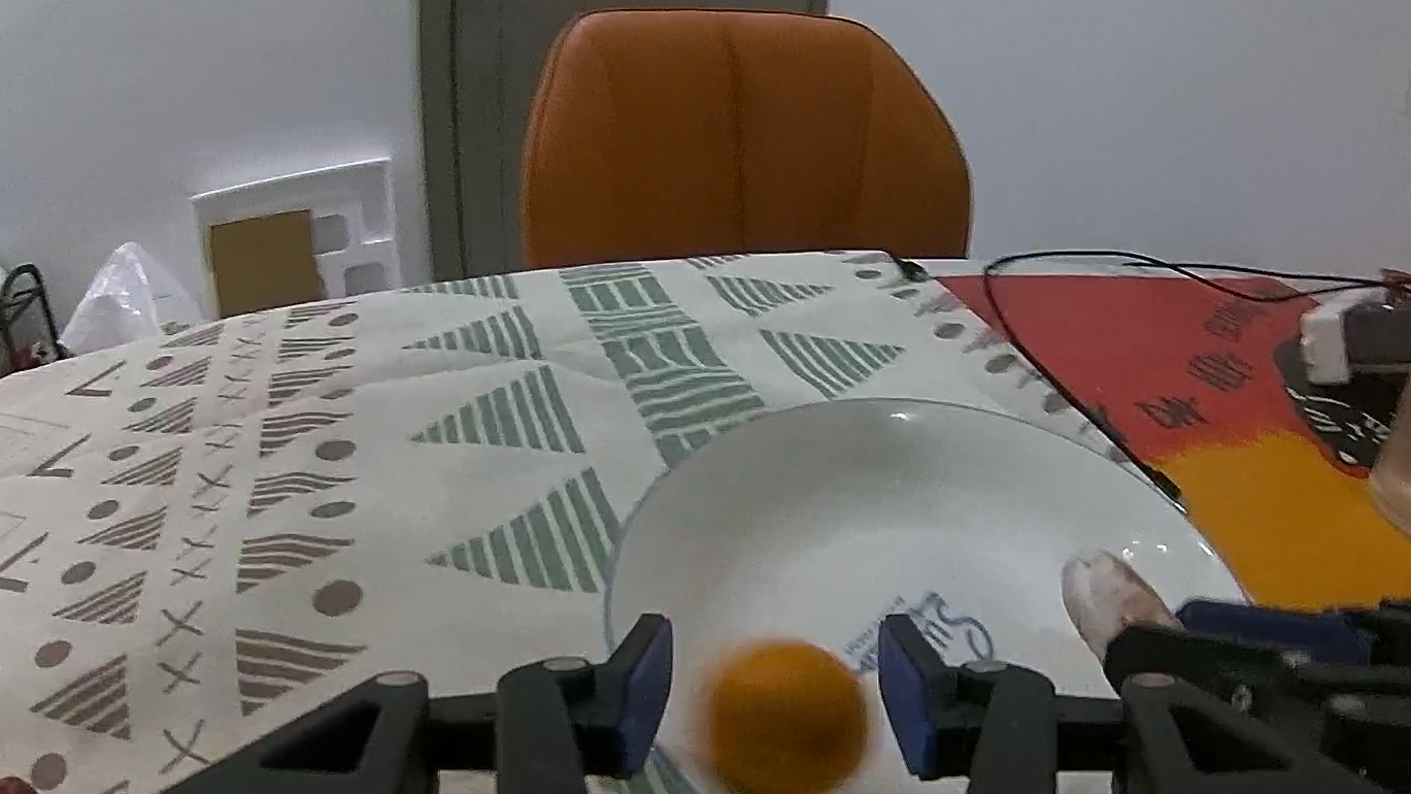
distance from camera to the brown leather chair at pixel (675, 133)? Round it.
69 cm

